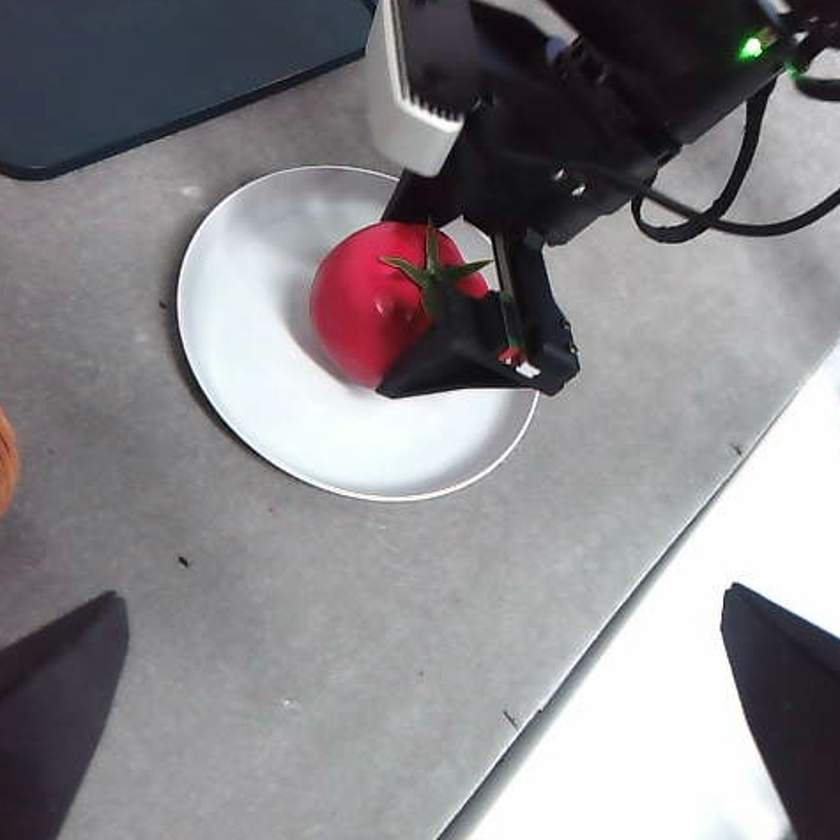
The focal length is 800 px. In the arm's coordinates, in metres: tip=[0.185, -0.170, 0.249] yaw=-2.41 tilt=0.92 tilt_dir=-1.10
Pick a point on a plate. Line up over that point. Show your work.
Plate: at (253, 363)
Spot straight below the gripper: (246, 774)
Offset right in the image ≈ -0.017 m
Offset up in the image ≈ 0.177 m
Image right, in the arm's axes = (cos(yaw), sin(yaw)) = (cos(-2.41), sin(-2.41)) = (-0.744, -0.668)
Image up, in the arm's axes = (-sin(yaw), cos(yaw)) = (0.668, -0.744)
Move = offset right × image right + offset up × image up = -0.017 × (-0.744, -0.668) + 0.177 × (0.668, -0.744) = (0.131, -0.120) m
Goal = tip + move = (0.185, -0.170) + (0.131, -0.120) = (0.316, -0.290) m
Distance to move = √(0.131² + (-0.120)²) = 0.178 m
Already lined up (within 0.02 m)? 0.178 ≥ 0.02, so no
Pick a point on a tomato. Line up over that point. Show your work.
Tomato: at (361, 301)
Spot straight below the gripper: (246, 774)
Offset right in the image ≈ 0.023 m
Offset up in the image ≈ 0.185 m
Image right, in the arm's axes = (cos(yaw), sin(yaw)) = (cos(-2.41), sin(-2.41)) = (-0.744, -0.668)
Image up, in the arm's axes = (-sin(yaw), cos(yaw)) = (0.668, -0.744)
Move = offset right × image right + offset up × image up = 0.023 × (-0.744, -0.668) + 0.185 × (0.668, -0.744) = (0.106, -0.153) m
Goal = tip + move = (0.185, -0.170) + (0.106, -0.153) = (0.291, -0.323) m
Distance to move = √(0.106² + (-0.153)²) = 0.186 m
Already lined up (within 0.02 m)? 0.186 ≥ 0.02, so no
